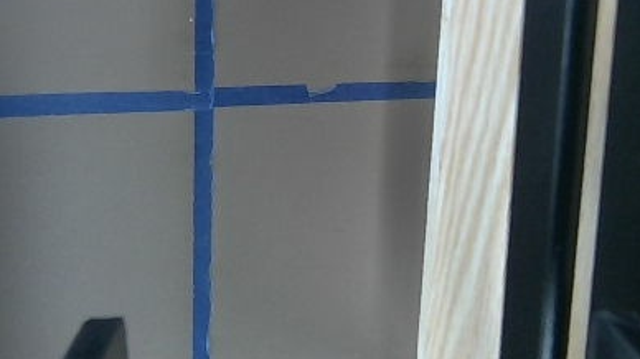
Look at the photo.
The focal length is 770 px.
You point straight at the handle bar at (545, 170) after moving 3.0 centimeters right and 4.1 centimeters up.
